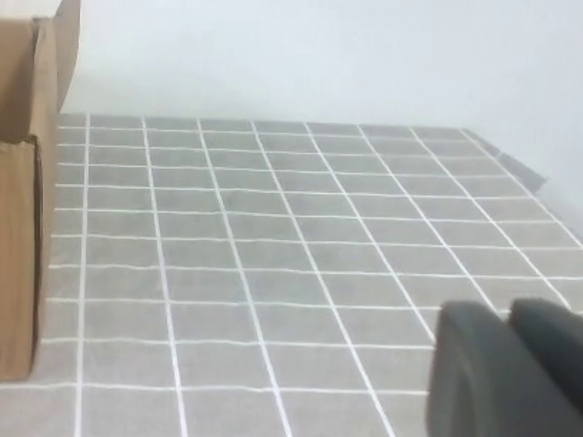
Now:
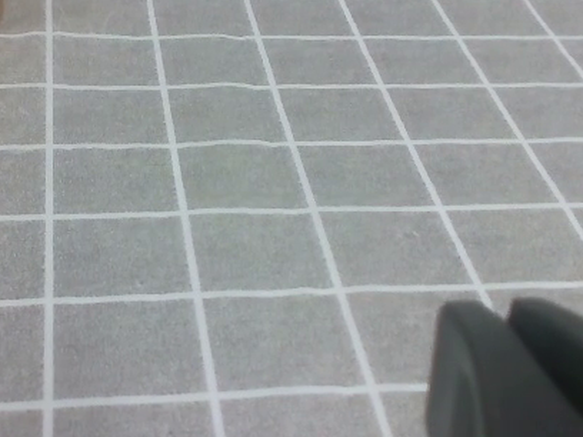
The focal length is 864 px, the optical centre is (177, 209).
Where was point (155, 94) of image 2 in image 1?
out of view
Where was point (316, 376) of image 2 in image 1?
out of view
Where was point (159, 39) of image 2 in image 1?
[182, 390]
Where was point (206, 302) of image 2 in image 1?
out of view
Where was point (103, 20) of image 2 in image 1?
[130, 370]
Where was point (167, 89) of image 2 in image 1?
out of view
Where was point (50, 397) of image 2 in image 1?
out of view
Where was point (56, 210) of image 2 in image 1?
out of view
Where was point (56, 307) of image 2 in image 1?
out of view
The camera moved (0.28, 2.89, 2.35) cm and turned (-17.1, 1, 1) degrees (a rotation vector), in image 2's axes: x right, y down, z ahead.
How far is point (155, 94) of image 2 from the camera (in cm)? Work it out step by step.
Same point in image 1: out of view, so can't triangulate
Estimated depth ~ 27.2 cm
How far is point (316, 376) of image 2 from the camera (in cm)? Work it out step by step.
Same point in image 1: out of view, so can't triangulate
Estimated depth ~ 19.7 cm
